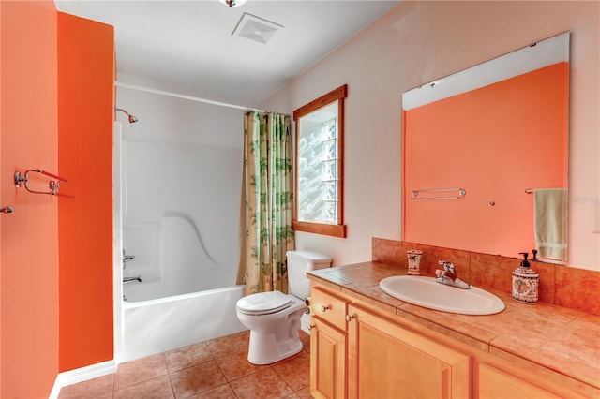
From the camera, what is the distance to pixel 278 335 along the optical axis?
2.16m

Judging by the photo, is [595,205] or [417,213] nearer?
[595,205]

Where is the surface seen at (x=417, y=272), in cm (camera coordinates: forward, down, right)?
(151, 40, 65)

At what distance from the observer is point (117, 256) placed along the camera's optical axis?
77.2 inches

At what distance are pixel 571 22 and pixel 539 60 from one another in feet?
0.47

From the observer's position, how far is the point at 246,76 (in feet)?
9.03

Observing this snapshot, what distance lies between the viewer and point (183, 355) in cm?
213

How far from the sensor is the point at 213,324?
2.39 meters

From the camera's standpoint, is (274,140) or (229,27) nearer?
(229,27)

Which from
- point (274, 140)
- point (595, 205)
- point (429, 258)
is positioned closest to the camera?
point (595, 205)

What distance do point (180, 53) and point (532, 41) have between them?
94.9 inches

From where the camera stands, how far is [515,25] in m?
1.21

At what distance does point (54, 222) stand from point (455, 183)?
236 centimetres

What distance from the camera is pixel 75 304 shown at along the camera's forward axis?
180cm

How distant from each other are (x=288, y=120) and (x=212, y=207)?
1454 millimetres

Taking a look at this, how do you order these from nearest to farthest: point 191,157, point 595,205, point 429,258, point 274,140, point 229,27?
point 595,205 < point 429,258 < point 229,27 < point 274,140 < point 191,157

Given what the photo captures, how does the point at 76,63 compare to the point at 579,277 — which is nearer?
the point at 579,277

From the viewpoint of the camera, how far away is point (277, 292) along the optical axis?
2.28 meters

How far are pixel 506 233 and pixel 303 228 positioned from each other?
165cm

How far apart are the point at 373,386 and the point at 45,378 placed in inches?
69.9

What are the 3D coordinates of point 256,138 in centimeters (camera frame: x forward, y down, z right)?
(261, -59, -42)

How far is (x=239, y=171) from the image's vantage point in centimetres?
354

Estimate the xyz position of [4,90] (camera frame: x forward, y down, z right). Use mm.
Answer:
(1036, -415, -1125)
